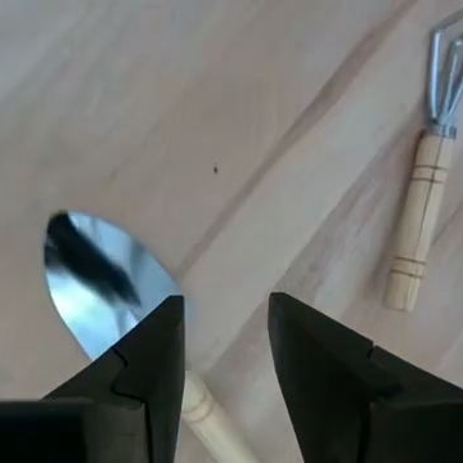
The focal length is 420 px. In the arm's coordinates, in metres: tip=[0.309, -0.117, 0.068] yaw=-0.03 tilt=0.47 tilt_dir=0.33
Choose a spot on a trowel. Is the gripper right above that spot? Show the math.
Trowel: pixel (98, 277)
Spot straight below the gripper: (128, 248)
Gap right in the image ≈ -0.014 m
Gap up in the image ≈ -0.010 m
Image right, in the arm's axes = (cos(yaw), sin(yaw)) = (cos(-0.03), sin(-0.03)) = (1.000, -0.030)
Image up, in the arm's axes = (-sin(yaw), cos(yaw)) = (0.030, 1.000)
Move = gap right * image right + gap up * image up = -0.014 * (1.000, -0.030) + (-0.010) * (0.030, 1.000) = (-0.014, -0.010) m
Target = tip + move = (0.309, -0.117) + (-0.014, -0.010) = (0.295, -0.127) m
Length of the move = sqrt((-0.014)^2 + (-0.010)^2) = 0.017 m
Lined up (within 0.02 m)? 0.017 < 0.02, so yes
